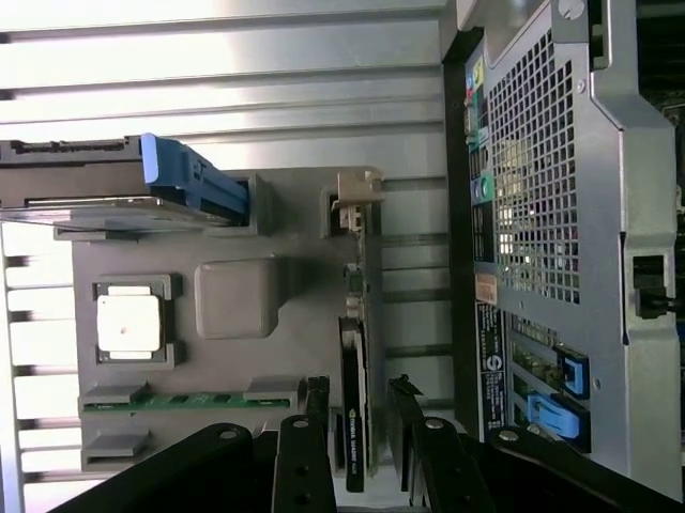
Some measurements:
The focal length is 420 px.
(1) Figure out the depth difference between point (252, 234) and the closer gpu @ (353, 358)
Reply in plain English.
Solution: It's 40 millimeters farther away.
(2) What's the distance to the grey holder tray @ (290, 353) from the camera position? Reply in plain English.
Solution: Approximately 299 millimeters.
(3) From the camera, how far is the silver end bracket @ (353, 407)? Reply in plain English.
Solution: The silver end bracket @ (353, 407) sits about 222 millimeters away.
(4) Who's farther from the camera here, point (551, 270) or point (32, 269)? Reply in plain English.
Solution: Point (32, 269) is the farther one.
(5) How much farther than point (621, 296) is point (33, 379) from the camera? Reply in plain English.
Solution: By about 174 millimeters.
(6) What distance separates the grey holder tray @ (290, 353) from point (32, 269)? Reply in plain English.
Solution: Approximately 199 millimeters.
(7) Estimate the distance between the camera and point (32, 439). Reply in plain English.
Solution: It's 308 millimeters away.
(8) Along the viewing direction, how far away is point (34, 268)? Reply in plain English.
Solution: 304 millimeters, roughly.
